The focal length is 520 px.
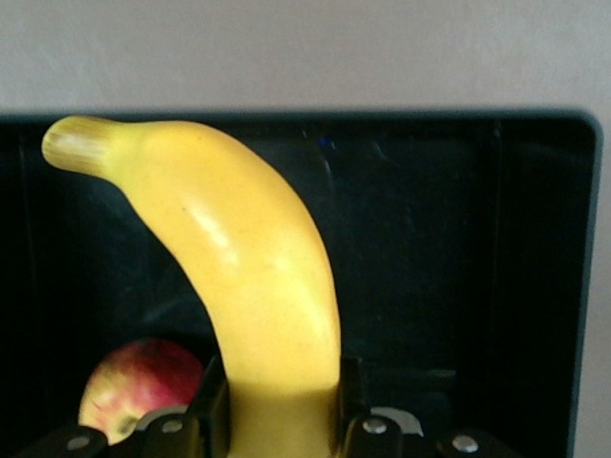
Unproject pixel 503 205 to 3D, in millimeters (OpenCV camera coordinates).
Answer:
(121, -14, 310)

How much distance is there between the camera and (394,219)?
320 millimetres

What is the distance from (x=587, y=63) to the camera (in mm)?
294

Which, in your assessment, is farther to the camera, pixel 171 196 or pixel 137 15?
pixel 137 15

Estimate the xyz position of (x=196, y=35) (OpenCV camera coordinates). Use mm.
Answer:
(-65, -116, 306)

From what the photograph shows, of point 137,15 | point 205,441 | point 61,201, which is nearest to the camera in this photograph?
point 205,441

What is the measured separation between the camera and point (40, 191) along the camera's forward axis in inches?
13.08

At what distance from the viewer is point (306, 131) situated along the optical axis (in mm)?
312

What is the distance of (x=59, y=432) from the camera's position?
0.115 metres

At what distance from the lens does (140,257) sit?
0.337m

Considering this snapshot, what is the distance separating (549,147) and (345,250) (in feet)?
0.434

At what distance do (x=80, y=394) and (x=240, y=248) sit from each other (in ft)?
0.962

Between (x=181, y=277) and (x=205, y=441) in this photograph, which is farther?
(x=181, y=277)

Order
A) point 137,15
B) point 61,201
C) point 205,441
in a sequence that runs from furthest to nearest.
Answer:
point 61,201, point 137,15, point 205,441

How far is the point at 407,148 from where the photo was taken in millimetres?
310

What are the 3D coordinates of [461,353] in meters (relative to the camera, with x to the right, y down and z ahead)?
(0.101, 0.081, 0.335)

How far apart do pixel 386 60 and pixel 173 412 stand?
0.768 ft

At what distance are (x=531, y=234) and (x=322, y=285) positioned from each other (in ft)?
0.603

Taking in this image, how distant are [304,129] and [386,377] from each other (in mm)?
169

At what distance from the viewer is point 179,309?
34.3cm

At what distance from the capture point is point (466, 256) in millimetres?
322

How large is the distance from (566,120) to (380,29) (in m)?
0.123

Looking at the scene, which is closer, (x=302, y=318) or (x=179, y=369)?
(x=302, y=318)
